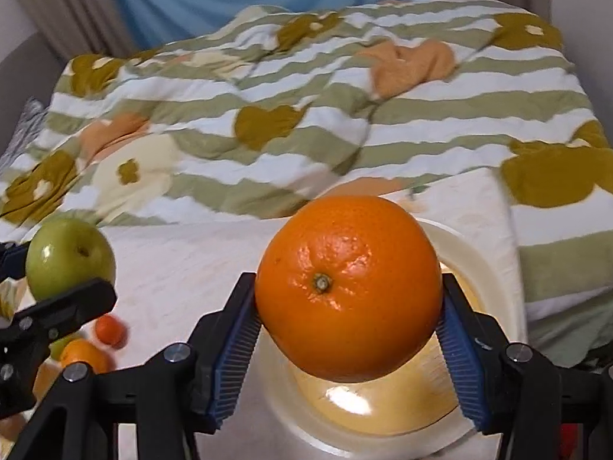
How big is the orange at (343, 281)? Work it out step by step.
Actual size ≈ 5.3 cm
Opposite edges: (285, 223), (415, 353)
Size in pixels = √((415 - 285)² + (353 - 223)²) = 184 px
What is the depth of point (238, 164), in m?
0.734
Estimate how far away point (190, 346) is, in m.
0.077
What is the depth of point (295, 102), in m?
0.823
